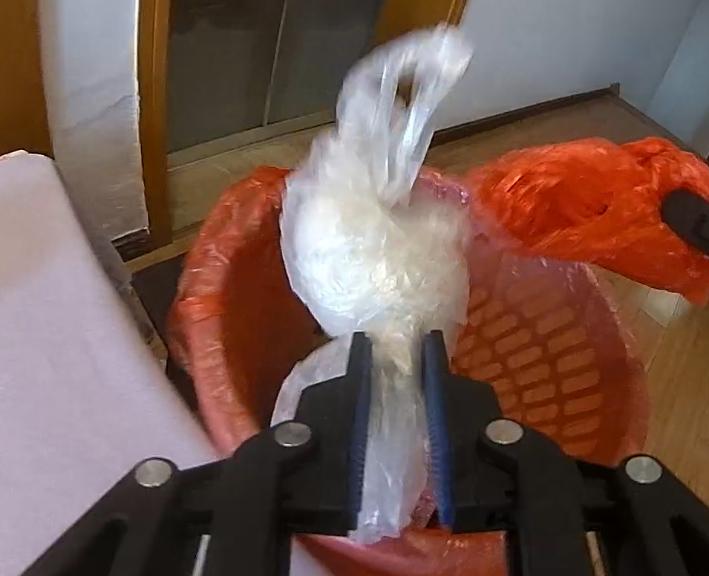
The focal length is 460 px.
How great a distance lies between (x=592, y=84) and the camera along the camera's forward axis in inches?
103.40

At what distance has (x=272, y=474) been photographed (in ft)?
0.23

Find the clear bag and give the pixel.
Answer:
[372, 256]

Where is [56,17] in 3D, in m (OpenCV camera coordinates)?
(-0.533, -0.438, 0.557)

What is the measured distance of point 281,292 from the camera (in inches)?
13.06

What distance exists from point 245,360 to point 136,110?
0.80 meters

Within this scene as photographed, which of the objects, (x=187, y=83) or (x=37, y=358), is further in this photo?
(x=187, y=83)

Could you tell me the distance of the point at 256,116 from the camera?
144.4 cm

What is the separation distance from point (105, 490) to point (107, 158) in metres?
0.88

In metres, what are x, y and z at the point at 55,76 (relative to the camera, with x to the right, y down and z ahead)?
(-0.562, -0.361, 0.635)

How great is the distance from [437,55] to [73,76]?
840 millimetres

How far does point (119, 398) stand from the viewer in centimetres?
19.1

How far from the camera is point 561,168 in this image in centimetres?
16.7

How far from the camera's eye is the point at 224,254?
0.806ft

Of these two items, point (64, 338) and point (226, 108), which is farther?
point (226, 108)

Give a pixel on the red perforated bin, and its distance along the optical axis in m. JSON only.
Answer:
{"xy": [557, 352], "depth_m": 0.331}

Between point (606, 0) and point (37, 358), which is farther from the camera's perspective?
point (606, 0)

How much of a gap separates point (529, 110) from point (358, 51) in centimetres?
114.5

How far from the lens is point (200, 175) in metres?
1.35
